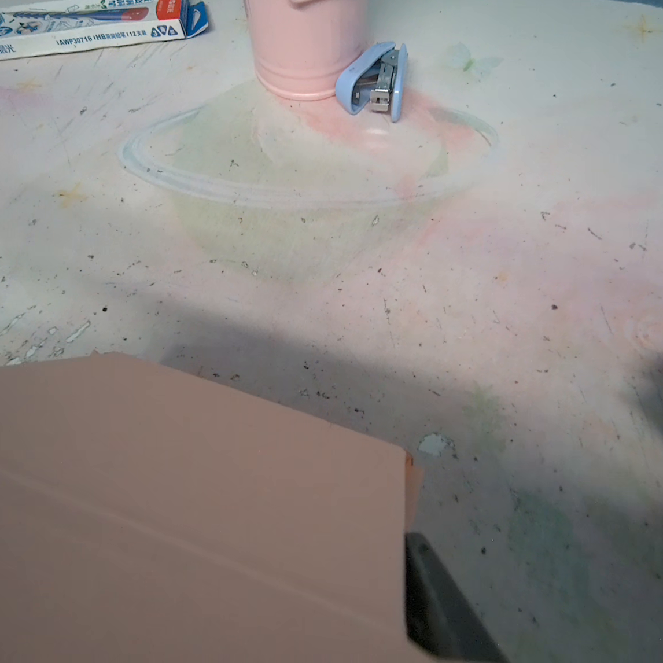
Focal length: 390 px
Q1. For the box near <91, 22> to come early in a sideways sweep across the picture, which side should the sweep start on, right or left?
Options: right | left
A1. left

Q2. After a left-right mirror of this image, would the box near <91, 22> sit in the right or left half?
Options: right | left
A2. right

